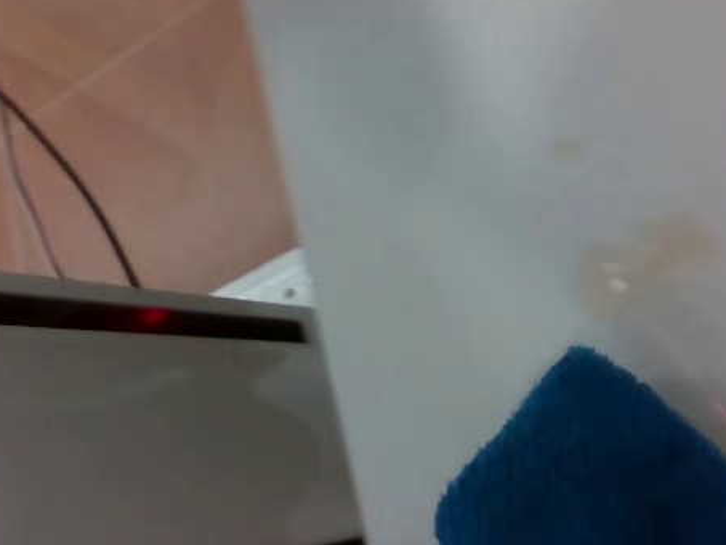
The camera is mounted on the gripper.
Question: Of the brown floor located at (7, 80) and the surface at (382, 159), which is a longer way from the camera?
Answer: That would be the brown floor located at (7, 80).

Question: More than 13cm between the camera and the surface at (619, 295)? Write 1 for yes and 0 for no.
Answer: 1

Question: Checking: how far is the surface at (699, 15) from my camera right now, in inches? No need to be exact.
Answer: About 9in from the camera.

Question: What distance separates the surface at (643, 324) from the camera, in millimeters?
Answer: 219mm.

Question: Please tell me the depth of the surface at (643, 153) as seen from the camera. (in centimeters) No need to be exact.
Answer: I'd estimate 22cm.

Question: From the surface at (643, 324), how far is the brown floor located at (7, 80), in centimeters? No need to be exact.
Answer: Straight line: 165cm.

